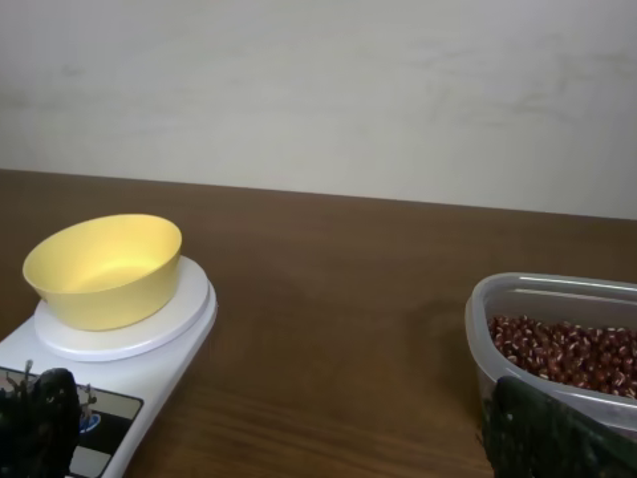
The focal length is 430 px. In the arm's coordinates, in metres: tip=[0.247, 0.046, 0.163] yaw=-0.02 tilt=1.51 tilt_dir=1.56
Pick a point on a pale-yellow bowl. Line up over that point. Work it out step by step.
Pale-yellow bowl: pixel (100, 270)
Spot straight below the gripper: below the picture
Gap right in the picture: about -0.177 m
Gap up in the picture: about 0.261 m
Picture right, in the arm's axes = (cos(yaw), sin(yaw)) = (cos(-0.02), sin(-0.02)) = (1.000, -0.020)
Picture up, in the arm's axes = (-sin(yaw), cos(yaw)) = (0.020, 1.000)
Move = gap right * picture right + gap up * picture up = -0.177 * (1.000, -0.020) + 0.261 * (0.020, 1.000) = (-0.172, 0.265) m
Goal = tip + move = (0.247, 0.046) + (-0.172, 0.265) = (0.075, 0.311) m
Distance to move = sqrt((-0.172)^2 + 0.265^2) = 0.316 m
Lined up already (within 0.02 m)? 0.316 >= 0.02, so no
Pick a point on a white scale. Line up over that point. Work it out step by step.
White scale: pixel (118, 359)
Spot straight below the gripper: below the picture
Gap right in the picture: about -0.130 m
Gap up in the picture: about 0.167 m
Picture right, in the arm's axes = (cos(yaw), sin(yaw)) = (cos(-0.02), sin(-0.02)) = (1.000, -0.020)
Picture up, in the arm's axes = (-sin(yaw), cos(yaw)) = (0.020, 1.000)
Move = gap right * picture right + gap up * picture up = -0.130 * (1.000, -0.020) + 0.167 * (0.020, 1.000) = (-0.127, 0.170) m
Goal = tip + move = (0.247, 0.046) + (-0.127, 0.170) = (0.120, 0.216) m
Distance to move = sqrt((-0.127)^2 + 0.170^2) = 0.212 m
Lined up already (within 0.02 m)? 0.212 >= 0.02, so no
